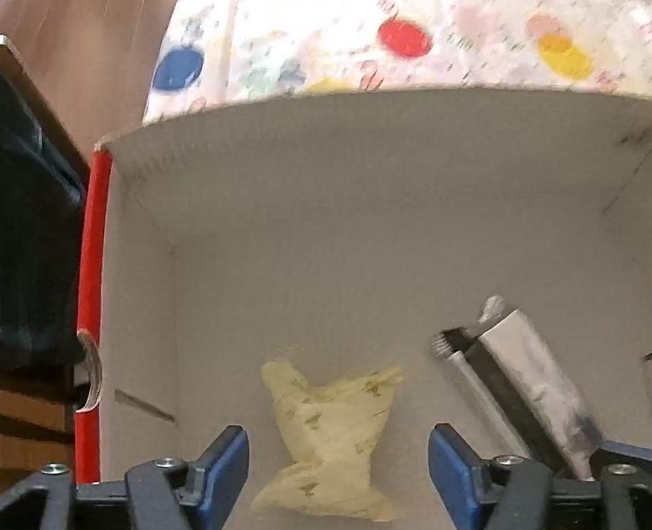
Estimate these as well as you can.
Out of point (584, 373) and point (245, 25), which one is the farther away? Point (245, 25)
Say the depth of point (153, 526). Approx. 7.2cm
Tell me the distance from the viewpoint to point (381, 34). Approx. 37.0cm
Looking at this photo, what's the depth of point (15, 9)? Approx. 167.9cm
